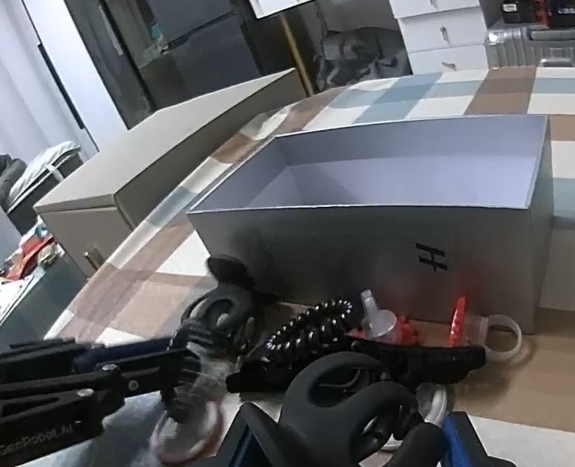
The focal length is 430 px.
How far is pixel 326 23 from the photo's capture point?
2.121 meters

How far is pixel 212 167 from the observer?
513 mm

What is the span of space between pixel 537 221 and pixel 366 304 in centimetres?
8.4

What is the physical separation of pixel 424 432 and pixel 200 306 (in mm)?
158

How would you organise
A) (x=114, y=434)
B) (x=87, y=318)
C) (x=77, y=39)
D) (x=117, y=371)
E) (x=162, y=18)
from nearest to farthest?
(x=117, y=371) < (x=114, y=434) < (x=87, y=318) < (x=162, y=18) < (x=77, y=39)

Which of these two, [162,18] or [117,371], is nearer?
[117,371]

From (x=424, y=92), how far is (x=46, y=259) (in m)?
0.789

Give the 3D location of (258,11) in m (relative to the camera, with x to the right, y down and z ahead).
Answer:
(-0.164, -1.022, 1.807)

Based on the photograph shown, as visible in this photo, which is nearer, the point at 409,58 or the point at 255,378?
the point at 255,378

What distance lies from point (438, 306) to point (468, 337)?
0.081 feet

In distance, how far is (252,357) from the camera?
0.218m

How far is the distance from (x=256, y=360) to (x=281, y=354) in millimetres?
24

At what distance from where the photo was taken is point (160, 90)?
247.7cm

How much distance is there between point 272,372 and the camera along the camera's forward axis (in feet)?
0.613

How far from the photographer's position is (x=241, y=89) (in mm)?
683

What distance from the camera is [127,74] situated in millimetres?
2517

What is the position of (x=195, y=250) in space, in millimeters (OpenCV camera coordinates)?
(-77, 13, 356)

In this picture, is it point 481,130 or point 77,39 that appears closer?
point 481,130

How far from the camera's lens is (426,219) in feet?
0.541

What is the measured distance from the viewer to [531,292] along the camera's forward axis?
0.155 meters

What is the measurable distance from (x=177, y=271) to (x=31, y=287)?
63.7 cm

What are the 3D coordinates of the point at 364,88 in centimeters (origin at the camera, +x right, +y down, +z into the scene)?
(10.1, -20.6, 58.1)

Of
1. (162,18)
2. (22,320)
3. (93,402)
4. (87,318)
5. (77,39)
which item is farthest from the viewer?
(77,39)
